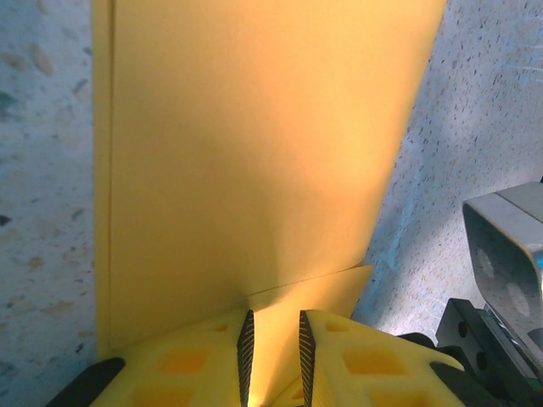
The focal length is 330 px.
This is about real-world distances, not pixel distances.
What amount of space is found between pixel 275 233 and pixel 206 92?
0.138 ft

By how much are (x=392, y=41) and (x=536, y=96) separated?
0.782 feet

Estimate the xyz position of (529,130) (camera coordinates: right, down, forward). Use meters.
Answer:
(0.223, -0.063, 0.282)

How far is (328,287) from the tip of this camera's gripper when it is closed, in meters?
0.04

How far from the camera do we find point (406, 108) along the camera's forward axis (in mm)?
115

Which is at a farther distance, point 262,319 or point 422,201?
point 422,201

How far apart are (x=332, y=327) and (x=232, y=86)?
0.06 metres

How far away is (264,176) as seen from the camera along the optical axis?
0.08 metres

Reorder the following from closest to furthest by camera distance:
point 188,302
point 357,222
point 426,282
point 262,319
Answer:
point 188,302, point 262,319, point 357,222, point 426,282

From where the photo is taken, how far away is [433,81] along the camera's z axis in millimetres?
124

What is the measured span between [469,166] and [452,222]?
0.128 feet

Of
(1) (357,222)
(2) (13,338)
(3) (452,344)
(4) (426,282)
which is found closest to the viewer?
(2) (13,338)

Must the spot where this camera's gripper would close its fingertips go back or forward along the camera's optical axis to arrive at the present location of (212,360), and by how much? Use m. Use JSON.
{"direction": "back", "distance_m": 0.031}

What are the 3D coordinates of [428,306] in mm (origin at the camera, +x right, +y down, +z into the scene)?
(120, 80, 252)

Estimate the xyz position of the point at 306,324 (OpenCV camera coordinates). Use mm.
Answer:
(8, 29, 79)

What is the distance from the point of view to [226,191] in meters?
0.07

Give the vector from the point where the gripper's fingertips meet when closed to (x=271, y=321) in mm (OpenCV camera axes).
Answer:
(-1, 3, 10)

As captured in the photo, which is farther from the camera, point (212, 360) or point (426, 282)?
point (426, 282)

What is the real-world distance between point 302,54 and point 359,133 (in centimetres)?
3.5

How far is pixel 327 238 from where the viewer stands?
0.357ft

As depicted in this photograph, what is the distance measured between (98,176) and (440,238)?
20.7 cm

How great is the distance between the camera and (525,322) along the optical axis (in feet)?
0.31

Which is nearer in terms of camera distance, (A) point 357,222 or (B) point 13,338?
(B) point 13,338

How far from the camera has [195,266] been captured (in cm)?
7.3

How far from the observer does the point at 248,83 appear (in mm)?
67

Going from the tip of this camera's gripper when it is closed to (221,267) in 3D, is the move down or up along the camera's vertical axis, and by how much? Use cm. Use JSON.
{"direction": "up", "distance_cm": 1.9}

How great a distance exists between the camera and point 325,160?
0.306 feet
